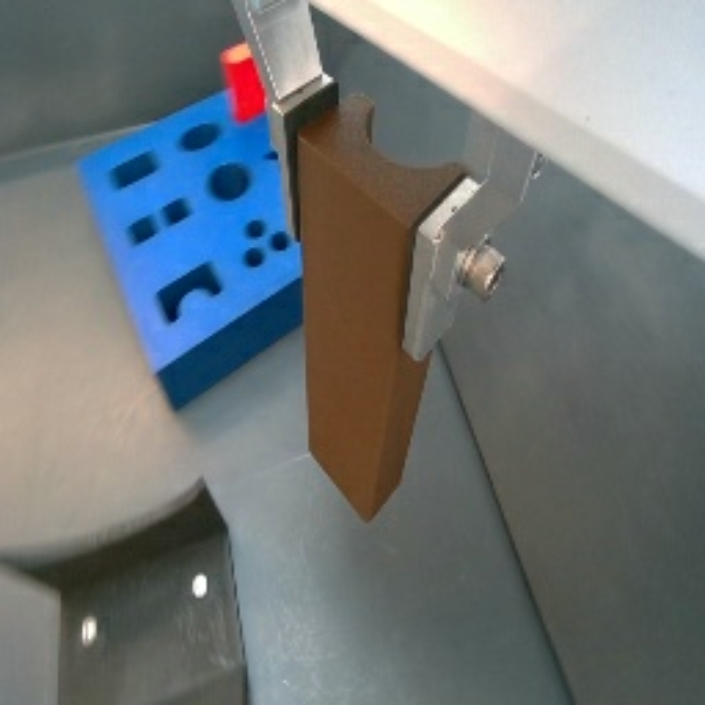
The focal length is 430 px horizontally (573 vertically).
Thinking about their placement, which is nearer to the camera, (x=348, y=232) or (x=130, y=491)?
(x=348, y=232)

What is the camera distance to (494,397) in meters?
0.349

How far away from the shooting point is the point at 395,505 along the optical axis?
34.1 centimetres

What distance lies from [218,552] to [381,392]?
216mm

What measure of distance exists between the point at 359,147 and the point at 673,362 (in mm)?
251

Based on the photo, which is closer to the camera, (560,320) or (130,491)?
(560,320)

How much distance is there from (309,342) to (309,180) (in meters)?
0.060

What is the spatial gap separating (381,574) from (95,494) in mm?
232

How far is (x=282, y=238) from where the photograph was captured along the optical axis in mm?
398

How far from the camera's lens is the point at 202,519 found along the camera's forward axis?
298mm

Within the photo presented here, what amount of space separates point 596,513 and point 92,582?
351mm

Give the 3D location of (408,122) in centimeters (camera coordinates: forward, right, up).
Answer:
(46.7, 7.0, 18.8)

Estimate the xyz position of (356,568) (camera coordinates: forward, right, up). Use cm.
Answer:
(32.1, 0.9, -12.1)

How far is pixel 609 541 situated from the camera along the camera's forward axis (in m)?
0.276

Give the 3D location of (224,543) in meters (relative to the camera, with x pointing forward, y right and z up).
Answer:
(0.321, -0.090, -0.108)

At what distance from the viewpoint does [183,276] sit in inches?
14.68

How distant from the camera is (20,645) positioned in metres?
0.297

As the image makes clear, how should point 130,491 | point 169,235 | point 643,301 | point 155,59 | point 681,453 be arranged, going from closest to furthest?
1. point 681,453
2. point 643,301
3. point 130,491
4. point 169,235
5. point 155,59

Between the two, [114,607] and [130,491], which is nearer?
[114,607]

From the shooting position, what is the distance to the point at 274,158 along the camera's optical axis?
1.468 ft

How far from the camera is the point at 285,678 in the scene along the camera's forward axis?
0.290 m

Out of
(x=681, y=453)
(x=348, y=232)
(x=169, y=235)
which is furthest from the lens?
(x=169, y=235)

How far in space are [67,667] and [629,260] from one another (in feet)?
1.421
